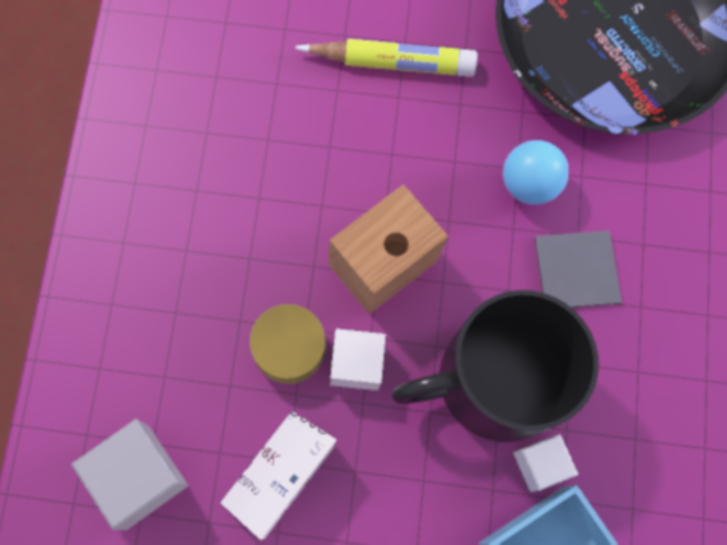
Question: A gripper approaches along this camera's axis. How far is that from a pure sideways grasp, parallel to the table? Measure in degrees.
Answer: About 75 degrees

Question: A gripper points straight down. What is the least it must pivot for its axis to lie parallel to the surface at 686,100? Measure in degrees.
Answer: About 48 degrees

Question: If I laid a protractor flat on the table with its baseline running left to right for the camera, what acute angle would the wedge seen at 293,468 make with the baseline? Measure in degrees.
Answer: About 53 degrees

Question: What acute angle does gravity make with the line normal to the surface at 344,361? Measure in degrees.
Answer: About 0 degrees

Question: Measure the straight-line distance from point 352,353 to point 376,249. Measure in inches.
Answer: About 3 in

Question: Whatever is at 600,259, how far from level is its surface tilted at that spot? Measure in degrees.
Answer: About 0 degrees

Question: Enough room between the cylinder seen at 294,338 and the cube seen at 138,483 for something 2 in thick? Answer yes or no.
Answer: Yes

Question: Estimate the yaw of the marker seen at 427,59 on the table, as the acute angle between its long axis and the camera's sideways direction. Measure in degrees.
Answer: About 5 degrees

